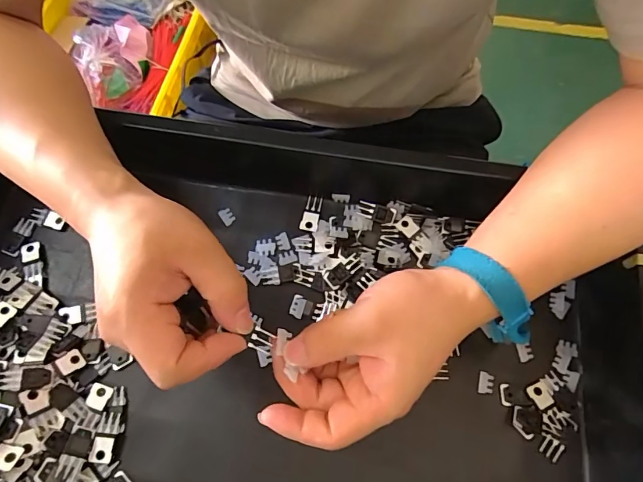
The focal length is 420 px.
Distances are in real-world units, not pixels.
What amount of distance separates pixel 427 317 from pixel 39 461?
0.29m

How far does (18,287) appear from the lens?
35.2 centimetres

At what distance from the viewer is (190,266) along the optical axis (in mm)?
232

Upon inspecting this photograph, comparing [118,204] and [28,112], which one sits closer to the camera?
[118,204]

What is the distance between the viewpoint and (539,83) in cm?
141.4

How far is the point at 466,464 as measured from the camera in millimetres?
319

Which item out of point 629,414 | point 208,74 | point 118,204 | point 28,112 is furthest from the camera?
point 208,74

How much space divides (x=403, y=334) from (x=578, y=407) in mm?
193

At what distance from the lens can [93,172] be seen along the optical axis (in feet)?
0.83

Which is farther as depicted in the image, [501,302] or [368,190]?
[368,190]

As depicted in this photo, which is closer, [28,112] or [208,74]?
[28,112]

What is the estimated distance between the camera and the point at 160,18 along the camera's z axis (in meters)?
1.28

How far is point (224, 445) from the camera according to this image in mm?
324

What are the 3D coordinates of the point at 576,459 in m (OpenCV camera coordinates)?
(0.188, 0.162, 0.315)

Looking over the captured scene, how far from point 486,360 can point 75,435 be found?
317 millimetres

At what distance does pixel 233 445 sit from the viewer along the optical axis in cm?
32.5

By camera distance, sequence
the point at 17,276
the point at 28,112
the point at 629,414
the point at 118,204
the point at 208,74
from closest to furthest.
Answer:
the point at 118,204, the point at 28,112, the point at 629,414, the point at 17,276, the point at 208,74

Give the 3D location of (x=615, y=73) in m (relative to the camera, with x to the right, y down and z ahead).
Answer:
(0.887, -0.507, 1.279)

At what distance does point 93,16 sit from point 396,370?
139.4 centimetres

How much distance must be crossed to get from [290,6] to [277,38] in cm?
4.3

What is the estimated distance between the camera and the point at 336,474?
0.32 m

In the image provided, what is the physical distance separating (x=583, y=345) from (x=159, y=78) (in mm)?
1243

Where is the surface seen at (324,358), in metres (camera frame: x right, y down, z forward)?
(0.002, 0.070, 0.255)
